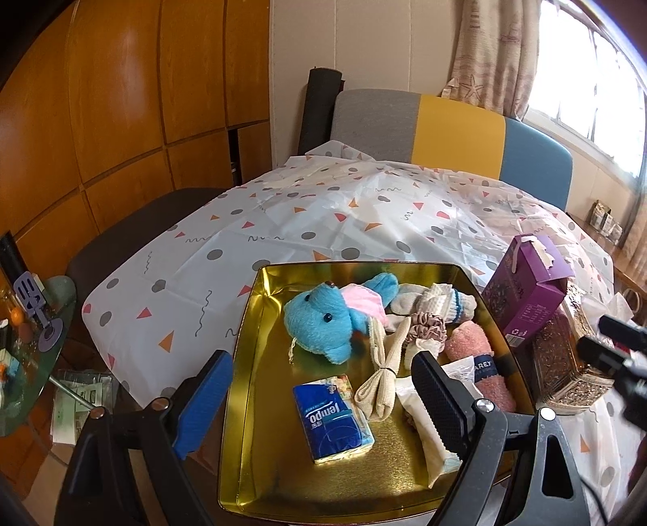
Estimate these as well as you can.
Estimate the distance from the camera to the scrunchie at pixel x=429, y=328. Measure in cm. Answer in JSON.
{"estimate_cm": 23.0}
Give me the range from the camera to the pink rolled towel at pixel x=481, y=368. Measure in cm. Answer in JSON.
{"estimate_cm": 20.1}
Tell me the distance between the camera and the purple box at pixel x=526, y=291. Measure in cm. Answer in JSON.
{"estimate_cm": 20.9}
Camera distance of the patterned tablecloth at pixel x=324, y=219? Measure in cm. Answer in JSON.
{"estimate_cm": 49.7}
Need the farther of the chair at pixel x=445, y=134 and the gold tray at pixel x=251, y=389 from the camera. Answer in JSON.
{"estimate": "chair"}
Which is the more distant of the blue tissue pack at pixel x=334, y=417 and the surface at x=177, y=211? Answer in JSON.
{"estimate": "surface at x=177, y=211"}
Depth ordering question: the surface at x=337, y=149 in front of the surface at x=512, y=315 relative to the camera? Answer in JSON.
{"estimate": false}
